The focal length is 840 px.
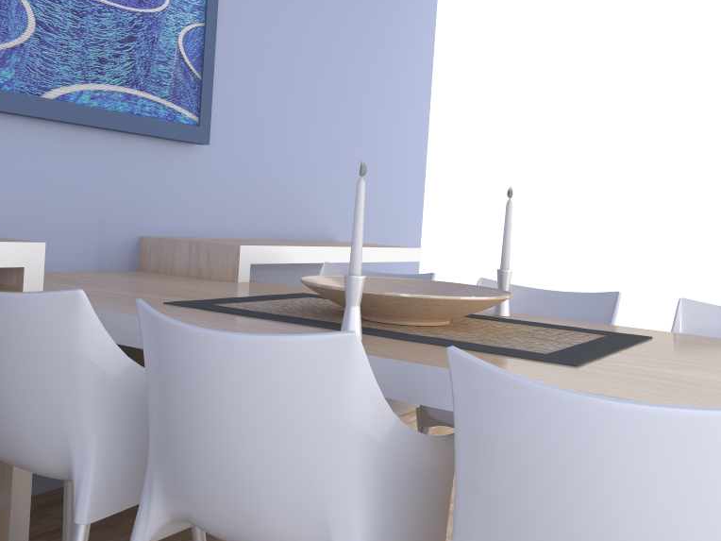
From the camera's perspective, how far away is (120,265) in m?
2.88

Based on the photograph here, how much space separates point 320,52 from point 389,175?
0.87 meters

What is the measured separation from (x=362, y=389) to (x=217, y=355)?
0.22 meters

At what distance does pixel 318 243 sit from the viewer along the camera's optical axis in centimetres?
352

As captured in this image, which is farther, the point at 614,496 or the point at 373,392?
the point at 373,392

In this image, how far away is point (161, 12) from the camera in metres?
2.84

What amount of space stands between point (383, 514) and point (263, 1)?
264cm

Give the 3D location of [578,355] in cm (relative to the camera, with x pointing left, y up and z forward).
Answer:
(-40, -16, 159)

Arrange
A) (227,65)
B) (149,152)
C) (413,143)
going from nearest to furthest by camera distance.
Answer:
(149,152), (227,65), (413,143)

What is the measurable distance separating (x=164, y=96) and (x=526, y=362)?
187cm

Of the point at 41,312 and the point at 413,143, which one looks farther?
the point at 413,143

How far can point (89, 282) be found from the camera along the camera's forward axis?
93.0 inches

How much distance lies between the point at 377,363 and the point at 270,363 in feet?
0.93

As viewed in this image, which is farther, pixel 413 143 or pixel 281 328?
pixel 413 143

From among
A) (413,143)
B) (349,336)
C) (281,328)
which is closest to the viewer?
(349,336)

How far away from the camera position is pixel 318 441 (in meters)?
1.21

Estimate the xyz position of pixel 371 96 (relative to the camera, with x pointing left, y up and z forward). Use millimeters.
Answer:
(-55, 878, 4210)

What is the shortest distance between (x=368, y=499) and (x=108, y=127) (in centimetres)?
185

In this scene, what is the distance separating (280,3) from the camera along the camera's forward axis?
3.51 meters

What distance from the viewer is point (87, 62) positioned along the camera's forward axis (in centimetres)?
259

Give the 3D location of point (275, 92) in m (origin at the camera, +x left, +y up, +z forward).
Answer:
(0.36, 0.76, 3.54)

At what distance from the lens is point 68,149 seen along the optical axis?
2.64 metres

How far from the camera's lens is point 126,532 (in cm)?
243
